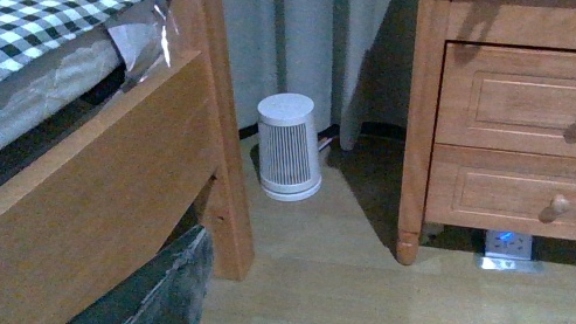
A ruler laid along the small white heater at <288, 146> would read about 21.3 centimetres.
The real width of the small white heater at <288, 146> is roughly 11.6 centimetres.
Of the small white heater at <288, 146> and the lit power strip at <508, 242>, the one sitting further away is the small white heater.
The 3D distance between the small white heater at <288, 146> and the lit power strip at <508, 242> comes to 43.6 centimetres.
